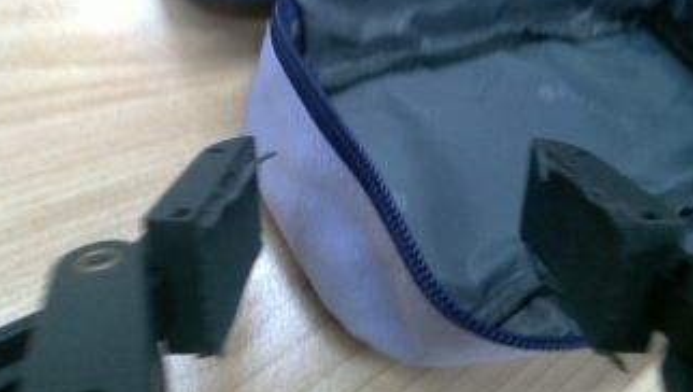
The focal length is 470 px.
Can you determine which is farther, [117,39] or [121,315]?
[117,39]

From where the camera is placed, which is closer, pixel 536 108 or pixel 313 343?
pixel 313 343

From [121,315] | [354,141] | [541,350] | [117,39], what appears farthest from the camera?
[117,39]

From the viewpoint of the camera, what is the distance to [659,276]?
0.071 m

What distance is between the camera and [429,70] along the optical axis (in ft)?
0.583

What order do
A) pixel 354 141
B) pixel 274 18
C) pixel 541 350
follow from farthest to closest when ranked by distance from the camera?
pixel 274 18, pixel 354 141, pixel 541 350

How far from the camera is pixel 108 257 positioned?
7.3 centimetres

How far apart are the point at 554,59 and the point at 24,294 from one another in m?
0.206

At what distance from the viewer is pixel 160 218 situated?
0.232 feet

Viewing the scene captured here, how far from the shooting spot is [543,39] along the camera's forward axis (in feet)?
0.662

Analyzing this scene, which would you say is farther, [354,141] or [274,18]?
[274,18]

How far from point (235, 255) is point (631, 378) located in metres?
0.130

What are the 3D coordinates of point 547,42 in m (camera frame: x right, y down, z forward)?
(0.090, -0.069, 0.202)

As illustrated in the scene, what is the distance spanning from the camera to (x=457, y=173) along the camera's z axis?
155 mm

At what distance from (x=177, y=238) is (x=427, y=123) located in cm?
11.1

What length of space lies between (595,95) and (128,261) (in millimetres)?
191

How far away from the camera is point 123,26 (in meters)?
0.169

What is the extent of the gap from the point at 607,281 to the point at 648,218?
0.039ft

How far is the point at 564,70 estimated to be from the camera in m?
0.196

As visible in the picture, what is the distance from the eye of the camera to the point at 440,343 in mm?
105

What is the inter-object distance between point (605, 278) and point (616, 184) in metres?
0.018

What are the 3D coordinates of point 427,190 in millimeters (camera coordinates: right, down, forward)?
(26, -2, 148)

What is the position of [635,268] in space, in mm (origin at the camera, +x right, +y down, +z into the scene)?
(45, 11, 71)
